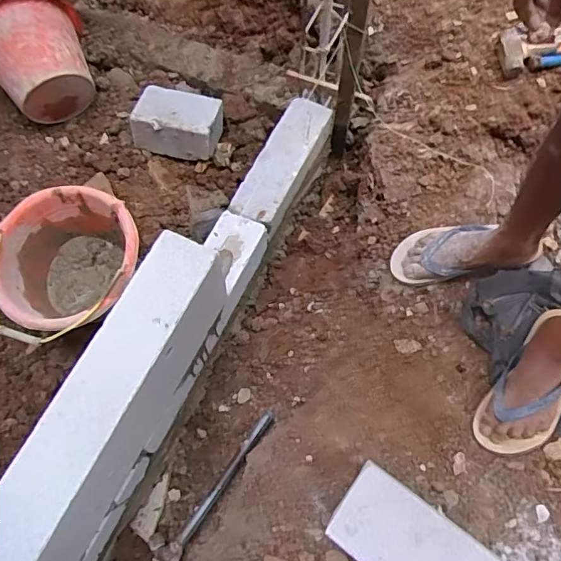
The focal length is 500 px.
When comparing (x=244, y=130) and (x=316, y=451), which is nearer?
(x=316, y=451)

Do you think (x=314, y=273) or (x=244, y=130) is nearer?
(x=314, y=273)

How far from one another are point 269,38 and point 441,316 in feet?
3.06

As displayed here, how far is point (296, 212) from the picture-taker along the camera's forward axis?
1.20 metres

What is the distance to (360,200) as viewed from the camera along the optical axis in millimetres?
1112

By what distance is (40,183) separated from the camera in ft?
4.18

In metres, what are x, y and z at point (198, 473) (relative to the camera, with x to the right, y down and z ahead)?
(-0.165, 0.388, 0.997)

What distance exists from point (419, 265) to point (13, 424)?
868mm

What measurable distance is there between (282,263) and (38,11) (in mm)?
803

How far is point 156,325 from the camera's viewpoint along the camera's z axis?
28.89 inches

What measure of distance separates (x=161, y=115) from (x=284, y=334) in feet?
1.97

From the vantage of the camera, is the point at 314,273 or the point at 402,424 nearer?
the point at 402,424

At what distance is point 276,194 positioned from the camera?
1049 millimetres

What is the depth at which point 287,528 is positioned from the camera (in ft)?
2.64

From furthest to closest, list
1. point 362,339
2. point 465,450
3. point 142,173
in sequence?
point 142,173, point 362,339, point 465,450

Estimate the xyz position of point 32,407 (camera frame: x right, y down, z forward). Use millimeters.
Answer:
(-512, 263, 1020)

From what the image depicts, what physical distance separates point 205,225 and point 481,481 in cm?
77.7

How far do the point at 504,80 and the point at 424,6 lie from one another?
0.32 meters

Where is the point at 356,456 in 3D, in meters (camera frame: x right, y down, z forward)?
(0.125, 0.292, 0.823)

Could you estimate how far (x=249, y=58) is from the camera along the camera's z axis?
138.7 centimetres

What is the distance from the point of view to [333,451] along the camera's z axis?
83.2 centimetres

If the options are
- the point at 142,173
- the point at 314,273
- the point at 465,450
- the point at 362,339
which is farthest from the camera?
the point at 142,173

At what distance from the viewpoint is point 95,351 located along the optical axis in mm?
713
